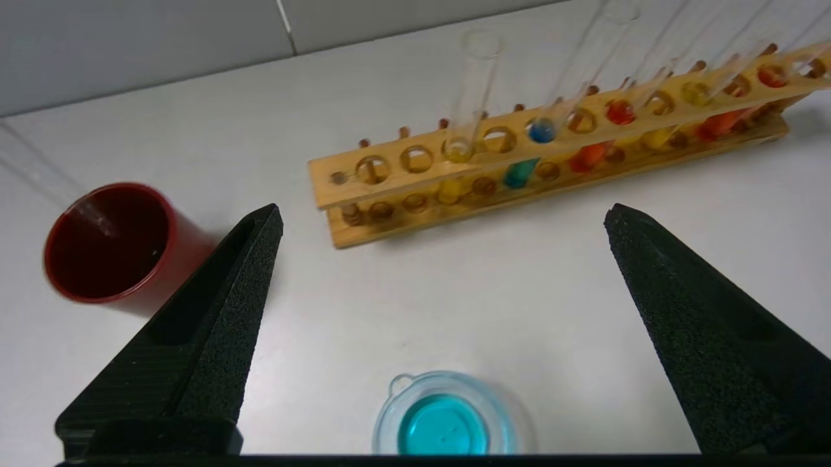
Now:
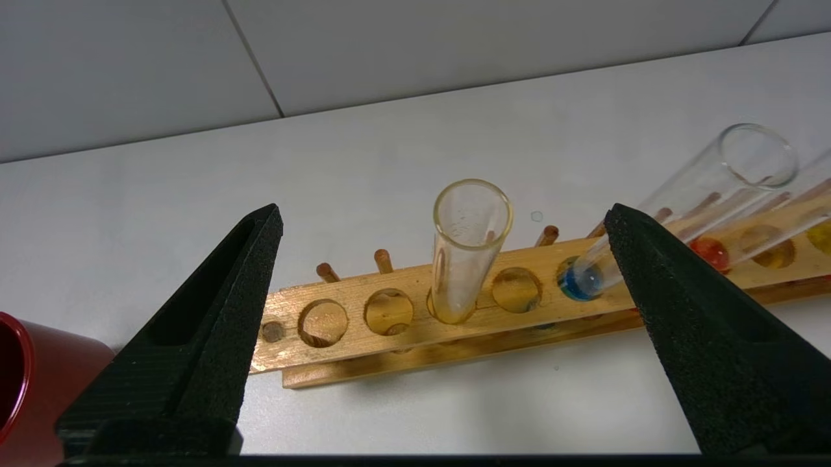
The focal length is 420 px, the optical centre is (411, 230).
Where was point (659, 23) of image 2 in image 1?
out of view
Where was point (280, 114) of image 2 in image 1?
[294, 52]
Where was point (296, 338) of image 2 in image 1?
[356, 181]
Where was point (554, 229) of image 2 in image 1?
[521, 106]
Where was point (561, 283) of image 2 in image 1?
[527, 133]
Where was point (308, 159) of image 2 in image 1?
[323, 87]
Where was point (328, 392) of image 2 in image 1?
[364, 248]
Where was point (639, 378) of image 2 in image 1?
[586, 219]
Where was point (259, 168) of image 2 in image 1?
[284, 95]
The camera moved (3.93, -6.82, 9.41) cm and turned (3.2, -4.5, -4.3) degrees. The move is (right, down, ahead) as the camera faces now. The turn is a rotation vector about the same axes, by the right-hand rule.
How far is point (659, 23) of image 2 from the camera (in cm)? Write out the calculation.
Same point in image 1: out of view, so can't triangulate
Depth by eye ≈ 33.6 cm
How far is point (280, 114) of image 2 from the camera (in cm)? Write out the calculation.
Same point in image 1: (294, 52)
Lens distortion: small
Corrected for the turn = (294, 52) rotated by (-3.2, 4.5, 4.3) degrees = (343, 75)
Shift in x = 343 − 280 = 63 px
Pixels from centre = 343 − 411 = -68 px
Depth = (focal length × move right − pixels from centre × move ahead) / shift = (420 × 3.93 − (-68) × 9.41) / 63 = (1650.6 − (-639.88)) / 63 = 2290.48 / 63 = 36.4 cm
